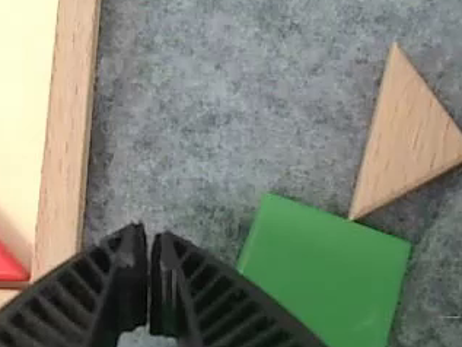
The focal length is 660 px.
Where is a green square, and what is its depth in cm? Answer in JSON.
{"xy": [333, 268], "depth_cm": 14.8}
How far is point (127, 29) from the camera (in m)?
0.174
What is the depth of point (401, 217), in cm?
15.9
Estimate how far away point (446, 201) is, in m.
0.160
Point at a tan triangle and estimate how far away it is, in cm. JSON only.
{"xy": [416, 142], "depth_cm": 15.9}
